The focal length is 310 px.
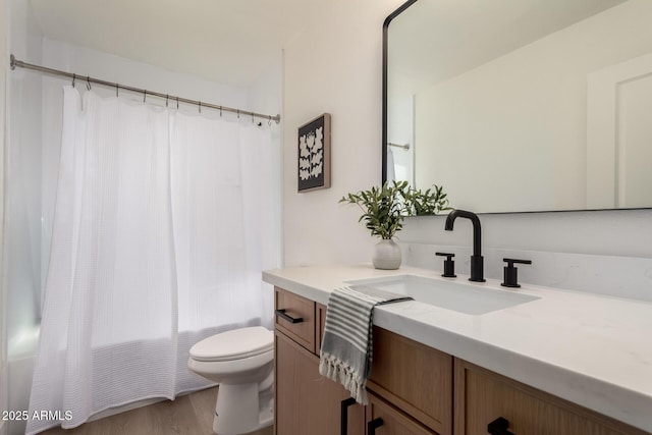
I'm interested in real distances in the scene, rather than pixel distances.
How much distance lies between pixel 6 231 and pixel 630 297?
230cm

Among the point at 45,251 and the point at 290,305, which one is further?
the point at 45,251

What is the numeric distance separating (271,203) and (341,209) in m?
0.85

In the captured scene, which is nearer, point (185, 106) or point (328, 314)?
point (328, 314)

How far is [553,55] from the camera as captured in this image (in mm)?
876

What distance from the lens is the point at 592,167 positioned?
0.80 meters

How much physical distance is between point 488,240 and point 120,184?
195 cm

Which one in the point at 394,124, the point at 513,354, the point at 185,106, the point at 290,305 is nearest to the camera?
the point at 513,354

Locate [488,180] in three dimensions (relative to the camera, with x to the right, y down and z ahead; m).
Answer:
(0.55, -0.12, 1.03)

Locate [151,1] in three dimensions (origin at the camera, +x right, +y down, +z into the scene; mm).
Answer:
(-980, -1212, 1718)

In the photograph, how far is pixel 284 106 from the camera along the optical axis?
2264 millimetres

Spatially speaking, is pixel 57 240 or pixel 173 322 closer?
pixel 57 240

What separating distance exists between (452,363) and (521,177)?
0.67m

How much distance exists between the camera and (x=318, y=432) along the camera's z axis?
90cm

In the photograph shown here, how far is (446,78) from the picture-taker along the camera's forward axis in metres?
1.17

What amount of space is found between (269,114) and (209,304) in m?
1.51

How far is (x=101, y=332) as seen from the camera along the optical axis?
67.9 inches

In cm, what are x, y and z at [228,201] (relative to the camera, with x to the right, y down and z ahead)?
(-68, -11, 215)

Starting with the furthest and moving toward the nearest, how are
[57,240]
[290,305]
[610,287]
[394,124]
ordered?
[57,240] → [394,124] → [290,305] → [610,287]

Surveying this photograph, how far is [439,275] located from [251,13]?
6.01ft

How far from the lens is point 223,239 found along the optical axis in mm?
2123

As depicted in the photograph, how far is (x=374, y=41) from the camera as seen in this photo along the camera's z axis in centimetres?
147

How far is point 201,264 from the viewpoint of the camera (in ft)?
6.67
